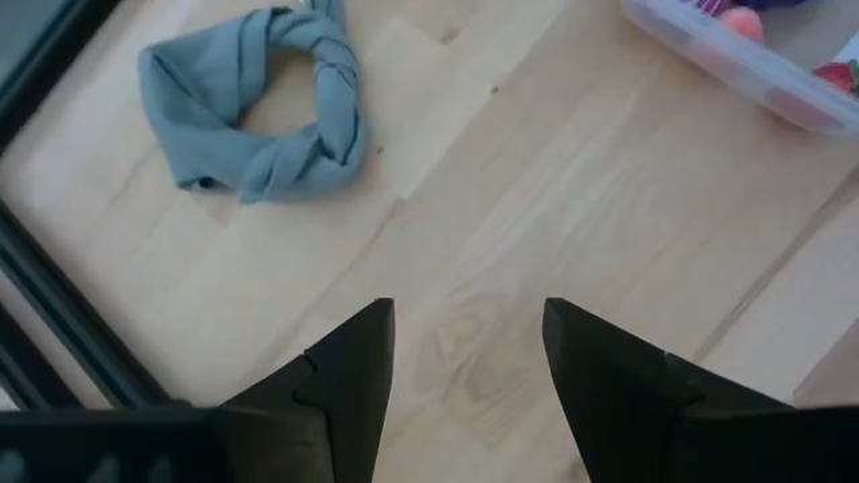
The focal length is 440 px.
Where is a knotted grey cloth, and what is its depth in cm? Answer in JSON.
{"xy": [204, 67], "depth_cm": 29.4}
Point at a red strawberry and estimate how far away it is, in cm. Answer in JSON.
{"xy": [839, 73], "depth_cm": 21.6}
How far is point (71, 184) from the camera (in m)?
0.341
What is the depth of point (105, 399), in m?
0.302
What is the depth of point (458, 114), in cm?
28.3
